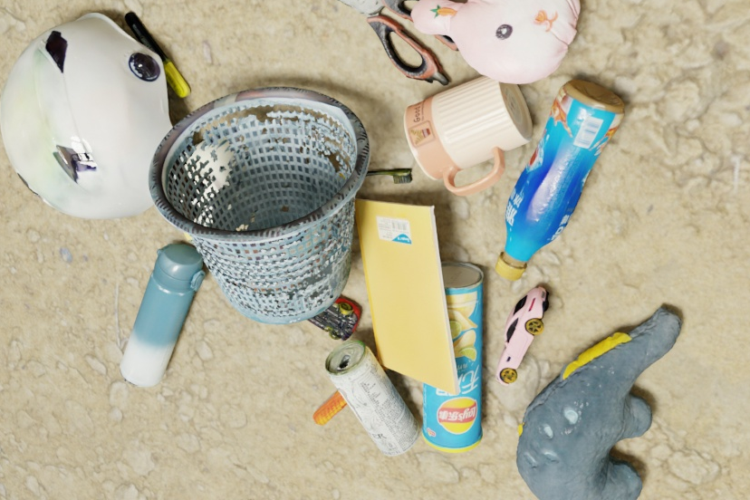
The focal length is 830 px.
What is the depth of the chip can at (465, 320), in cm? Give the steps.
Edges: (455, 262), (451, 452)
Actual span across the line of sight ≈ 21.7 cm
Span in pixels = √((455 − 451)² + (452 − 262)²) = 190 px
Distance from the camera = focal length × actual span ÷ span in pixels = 830 × 21.7 ÷ 190 = 94.8 cm
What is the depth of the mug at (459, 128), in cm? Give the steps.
Edges: (415, 160), (529, 111)
Actual span across the line of sight ≈ 12.4 cm
Span in pixels = √((529 − 415)² + (160 − 111)²) = 124 px
Distance from the camera = focal length × actual span ÷ span in pixels = 830 × 12.4 ÷ 124 = 83.0 cm
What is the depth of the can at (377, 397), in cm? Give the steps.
Edges: (338, 346), (407, 451)
Actual span across the line of sight ≈ 15.0 cm
Span in pixels = √((407 − 338)² + (451 − 346)²) = 126 px
Distance from the camera = focal length × actual span ÷ span in pixels = 830 × 15.0 ÷ 126 = 98.8 cm
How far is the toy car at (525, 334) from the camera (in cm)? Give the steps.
Edges: (544, 288), (496, 378)
Actual span across the line of sight ≈ 11.2 cm
Span in pixels = √((544 − 496)² + (378 − 288)²) = 102 px
Distance from the camera = focal length × actual span ÷ span in pixels = 830 × 11.2 ÷ 102 = 91.1 cm
